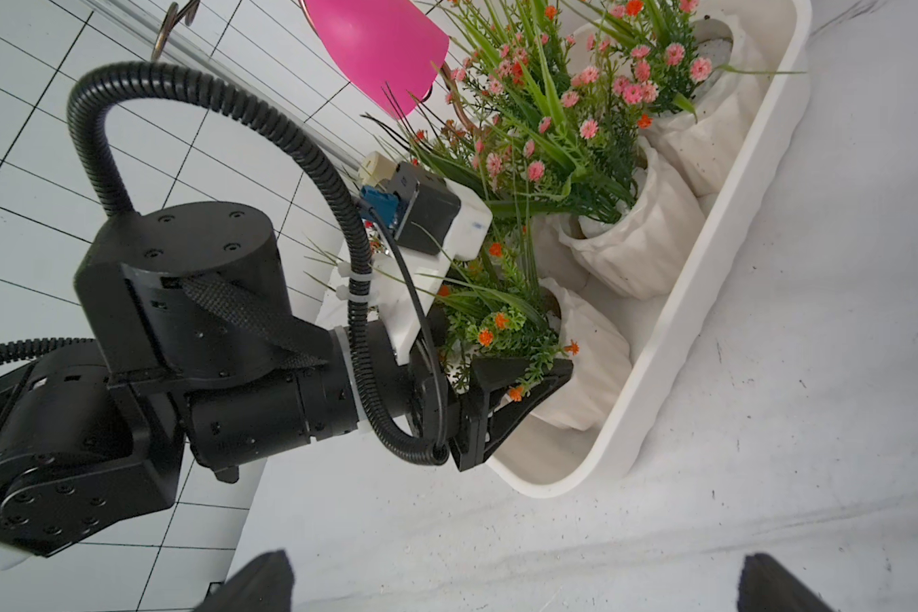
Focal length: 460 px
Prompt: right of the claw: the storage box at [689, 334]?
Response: Yes

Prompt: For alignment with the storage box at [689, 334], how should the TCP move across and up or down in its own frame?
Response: 0.111 m to the right, then 0.053 m down

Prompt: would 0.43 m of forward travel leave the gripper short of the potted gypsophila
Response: No

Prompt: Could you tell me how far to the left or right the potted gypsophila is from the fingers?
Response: 0.053 m to the right

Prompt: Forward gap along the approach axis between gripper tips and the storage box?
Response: 0.197 m

